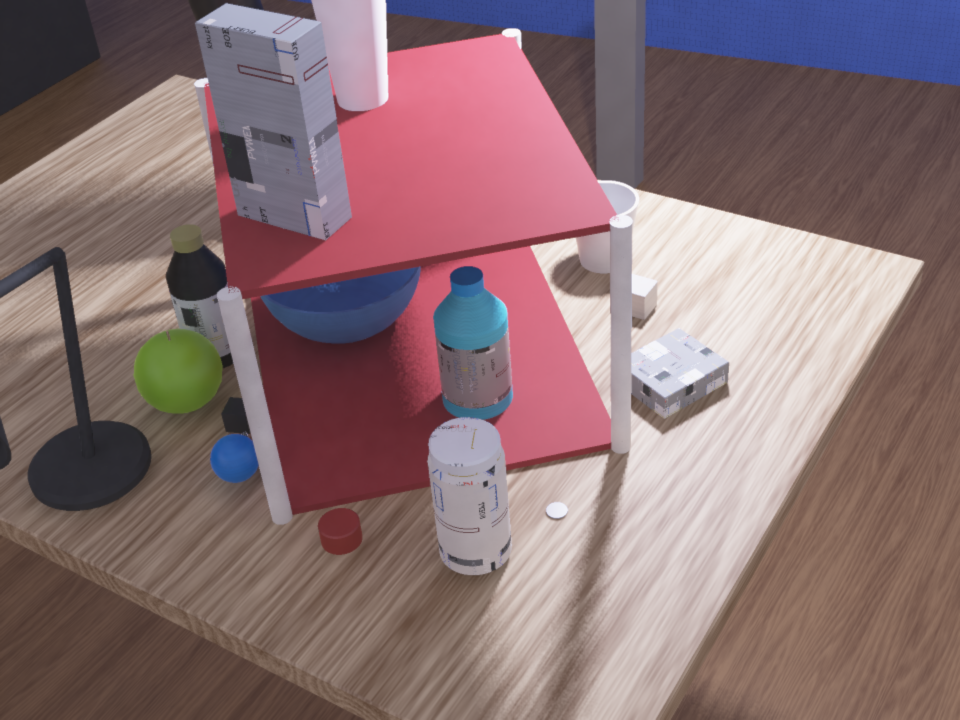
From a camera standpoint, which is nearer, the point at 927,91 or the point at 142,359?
the point at 142,359

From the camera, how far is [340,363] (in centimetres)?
127.5

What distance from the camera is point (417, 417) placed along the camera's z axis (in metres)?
1.204

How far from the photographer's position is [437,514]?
1.027 m

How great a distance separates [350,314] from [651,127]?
213.9cm

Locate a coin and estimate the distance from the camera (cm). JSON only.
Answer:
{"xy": [556, 510], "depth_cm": 110.6}

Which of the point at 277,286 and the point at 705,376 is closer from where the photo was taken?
the point at 277,286

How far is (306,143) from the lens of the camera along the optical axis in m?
0.963

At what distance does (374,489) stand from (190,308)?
10.81 inches

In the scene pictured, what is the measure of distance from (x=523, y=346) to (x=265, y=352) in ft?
0.864

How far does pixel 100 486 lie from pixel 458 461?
1.208 ft

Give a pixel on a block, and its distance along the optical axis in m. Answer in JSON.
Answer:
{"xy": [235, 416], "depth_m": 1.202}

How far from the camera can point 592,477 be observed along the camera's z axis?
113.7 centimetres

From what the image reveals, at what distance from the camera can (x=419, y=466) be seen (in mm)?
1152

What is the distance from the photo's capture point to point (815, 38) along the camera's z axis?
3.356m

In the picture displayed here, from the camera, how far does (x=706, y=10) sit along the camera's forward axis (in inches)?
135.25

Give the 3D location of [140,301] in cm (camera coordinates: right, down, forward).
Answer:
(-37.2, -6.4, 139.6)

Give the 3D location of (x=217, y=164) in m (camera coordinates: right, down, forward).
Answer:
(-0.232, -0.173, 1.125)

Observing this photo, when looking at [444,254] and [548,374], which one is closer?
[444,254]
